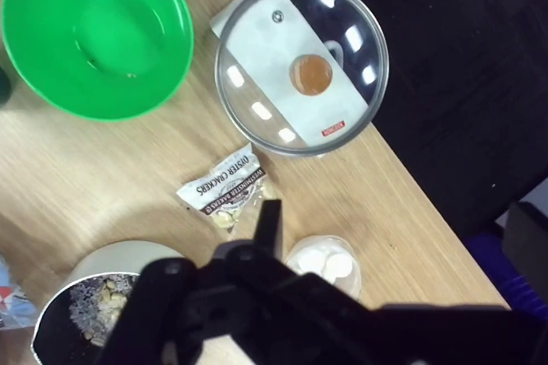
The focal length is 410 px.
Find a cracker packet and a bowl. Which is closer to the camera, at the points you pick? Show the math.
Cracker packet: pixel (229, 192), depth ≈ 46.8 cm
Bowl: pixel (97, 27), depth ≈ 41.7 cm
Depths: 41.7 < 46.8
Closer to the camera: bowl
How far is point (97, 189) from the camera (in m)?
0.462
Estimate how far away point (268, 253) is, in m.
0.120
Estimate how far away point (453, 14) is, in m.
1.200
